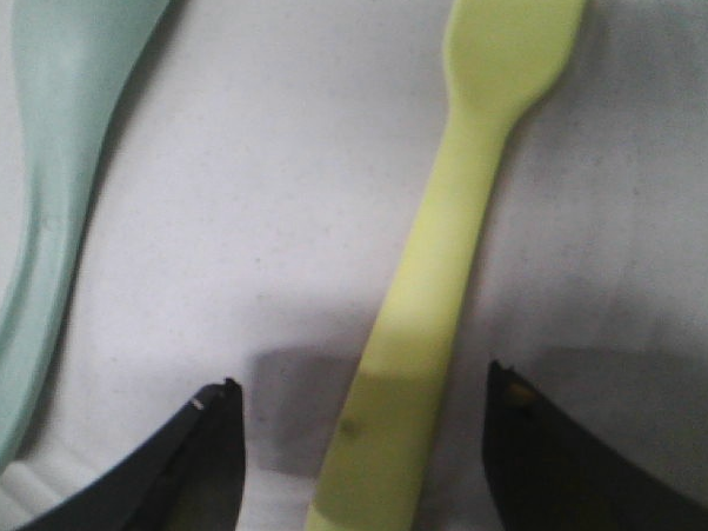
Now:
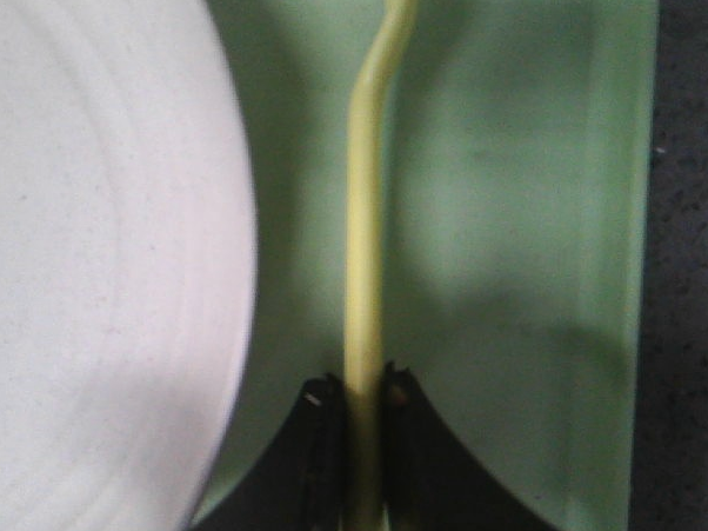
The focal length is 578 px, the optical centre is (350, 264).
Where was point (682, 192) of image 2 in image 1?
out of view
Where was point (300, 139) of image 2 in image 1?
out of view
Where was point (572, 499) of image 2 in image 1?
out of view
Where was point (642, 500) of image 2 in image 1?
out of view
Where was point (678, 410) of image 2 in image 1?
out of view
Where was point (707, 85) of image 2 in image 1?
out of view
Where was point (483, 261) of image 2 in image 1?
out of view
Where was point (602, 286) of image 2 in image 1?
out of view
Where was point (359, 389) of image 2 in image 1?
moved
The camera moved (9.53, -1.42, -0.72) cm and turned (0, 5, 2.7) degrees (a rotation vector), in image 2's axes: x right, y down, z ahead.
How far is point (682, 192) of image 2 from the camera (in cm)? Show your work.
In image 1: out of view, so can't triangulate
Depth ≈ 12.9 cm
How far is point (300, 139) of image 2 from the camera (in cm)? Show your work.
In image 1: out of view, so can't triangulate
Depth ≈ 12.9 cm
